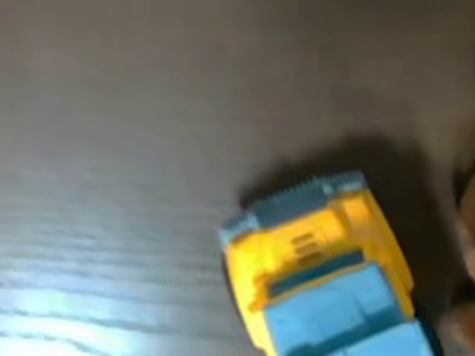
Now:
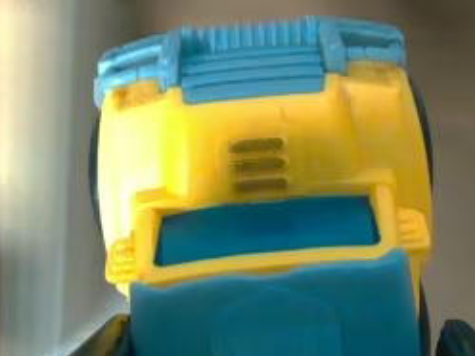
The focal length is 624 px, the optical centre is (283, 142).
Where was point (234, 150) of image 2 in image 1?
moved
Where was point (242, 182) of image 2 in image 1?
moved
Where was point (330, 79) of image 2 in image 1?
moved
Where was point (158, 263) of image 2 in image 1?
moved
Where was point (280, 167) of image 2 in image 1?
moved
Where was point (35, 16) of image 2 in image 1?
out of view
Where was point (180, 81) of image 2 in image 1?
moved
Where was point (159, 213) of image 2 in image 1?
moved
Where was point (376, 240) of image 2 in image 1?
moved
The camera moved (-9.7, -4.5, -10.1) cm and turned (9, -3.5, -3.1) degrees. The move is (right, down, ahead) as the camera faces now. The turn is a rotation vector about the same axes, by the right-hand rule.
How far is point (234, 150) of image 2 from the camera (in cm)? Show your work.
Match in image 1: it moved, so can't triangulate
Depth by eye ~ 9.0 cm
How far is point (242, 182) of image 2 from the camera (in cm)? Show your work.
Match in image 1: it moved, so can't triangulate
Depth by eye ~ 9.0 cm
